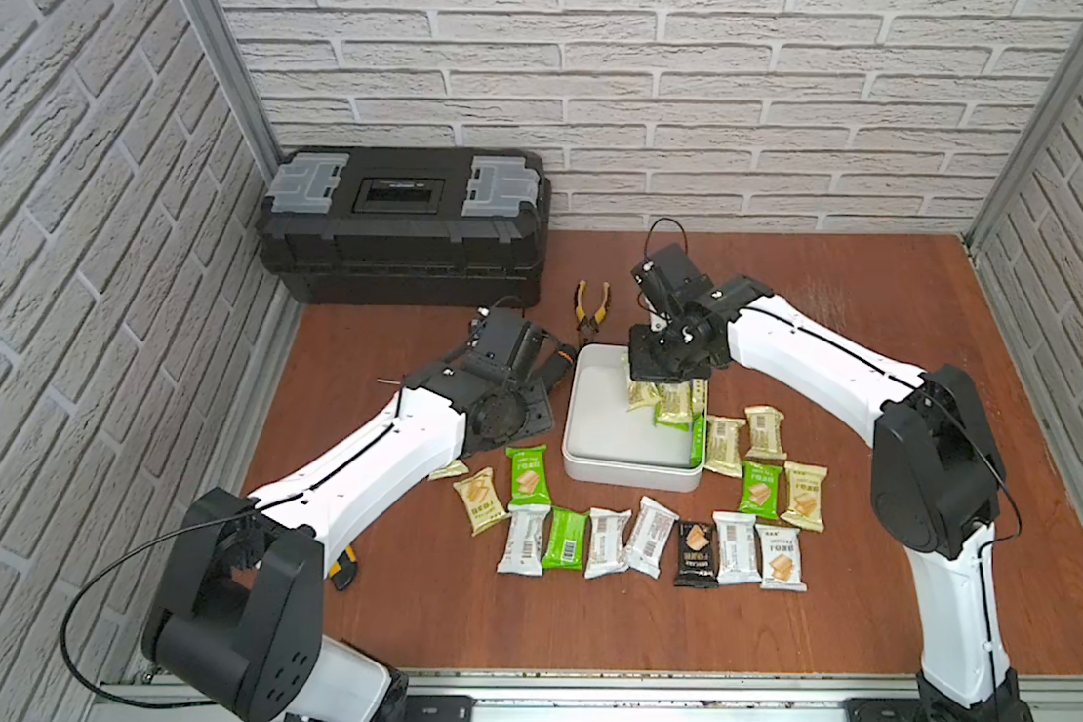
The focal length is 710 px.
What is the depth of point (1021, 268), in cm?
116.5
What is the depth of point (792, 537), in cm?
88.7
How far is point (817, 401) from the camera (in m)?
0.628
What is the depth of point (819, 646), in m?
0.821
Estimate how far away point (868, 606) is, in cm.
85.0
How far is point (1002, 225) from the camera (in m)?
1.207
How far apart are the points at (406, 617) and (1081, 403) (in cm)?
95.8
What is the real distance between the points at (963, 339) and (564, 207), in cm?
68.1
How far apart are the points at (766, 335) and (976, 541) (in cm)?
23.6
